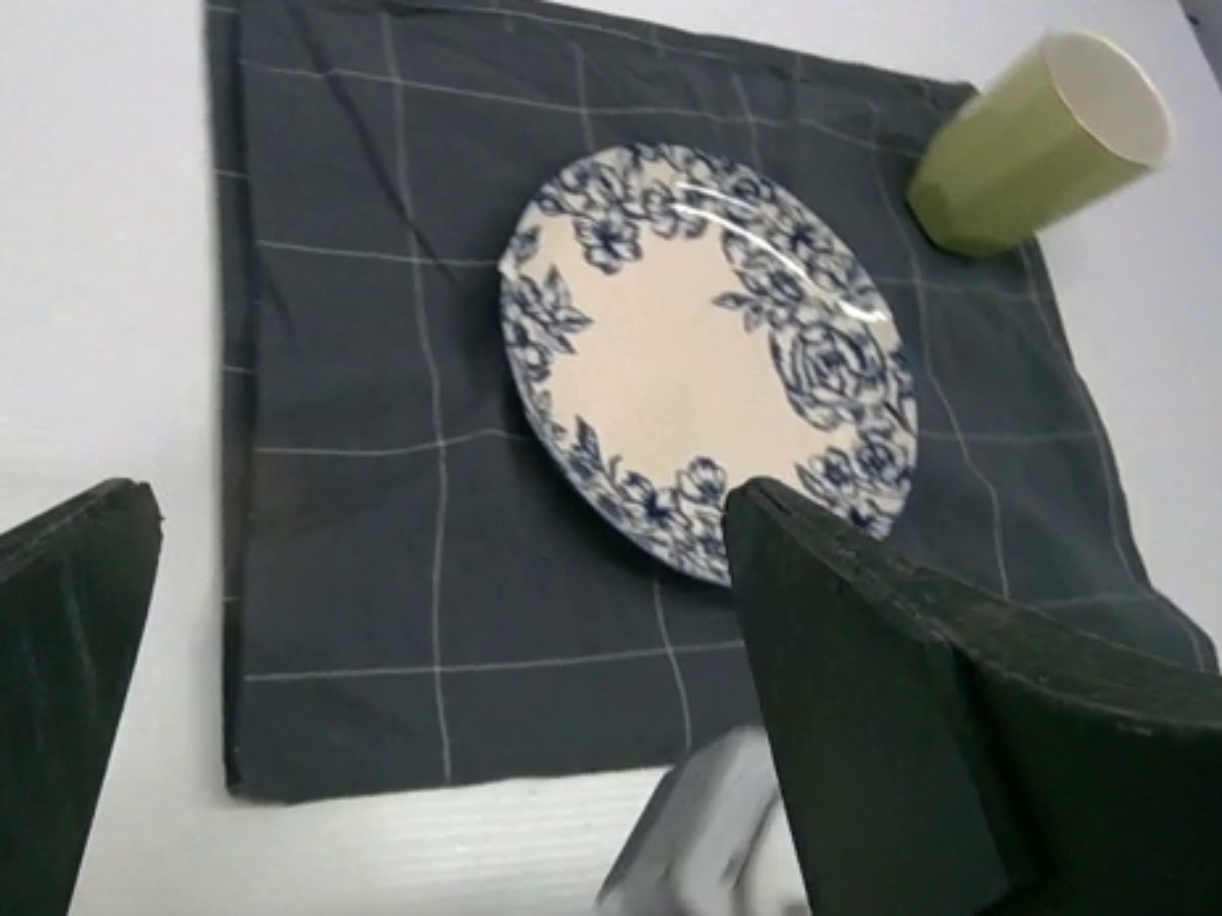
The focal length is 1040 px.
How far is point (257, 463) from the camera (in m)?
0.371
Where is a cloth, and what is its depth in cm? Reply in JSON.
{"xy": [442, 624], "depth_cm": 37.5}
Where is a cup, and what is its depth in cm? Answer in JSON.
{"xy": [1070, 128], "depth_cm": 48.0}
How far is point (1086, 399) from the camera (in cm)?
56.3
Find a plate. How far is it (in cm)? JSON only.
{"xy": [700, 341], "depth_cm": 47.1}
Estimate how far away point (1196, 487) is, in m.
0.577
